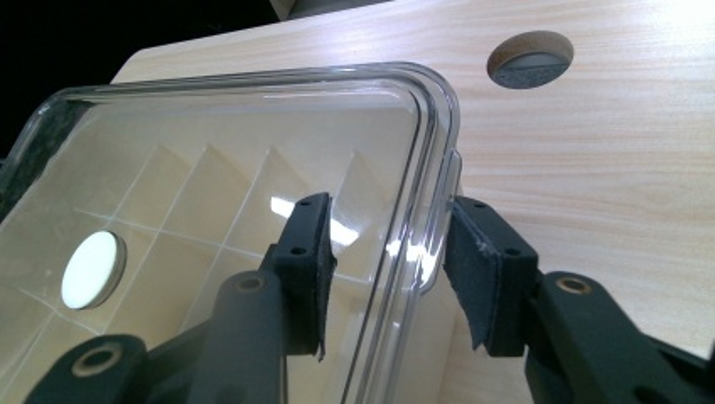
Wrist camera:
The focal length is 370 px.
Of the round grey grommet at pixel (530, 58) and the surface at (140, 325), the camera is closer to the surface at (140, 325).
The straight-line distance between the surface at (579, 345) and the round grey grommet at pixel (530, 58) is 23 cm.
Measured from the camera, the surface at (208, 98) is 21 cm away.
The surface at (688, 32) lies at a distance from the surface at (208, 98) of about 26 cm.
Of the surface at (299, 58) and the surface at (179, 234), the one in front from the camera's view is the surface at (179, 234).
Measured from the camera, the farther of the surface at (579, 345) and the surface at (688, 32) is the surface at (688, 32).
